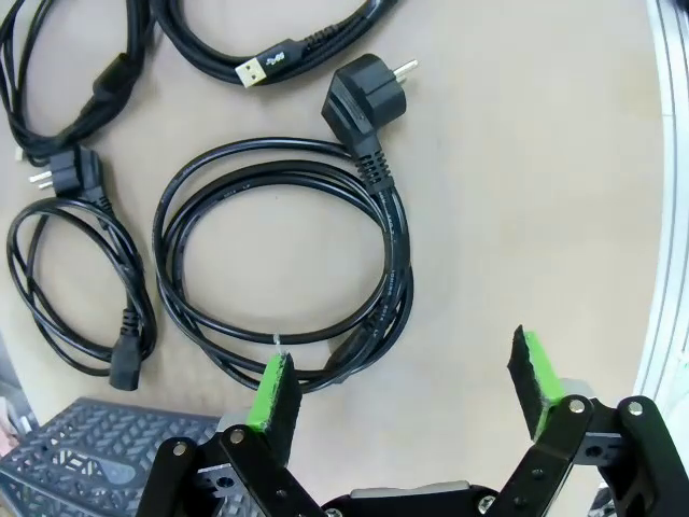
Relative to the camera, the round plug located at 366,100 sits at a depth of 0.17 m.
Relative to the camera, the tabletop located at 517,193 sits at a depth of 0.21 m.
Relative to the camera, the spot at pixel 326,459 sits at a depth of 0.28 m.
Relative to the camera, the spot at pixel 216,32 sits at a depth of 0.20 m.
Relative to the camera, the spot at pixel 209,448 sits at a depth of 0.10 m.
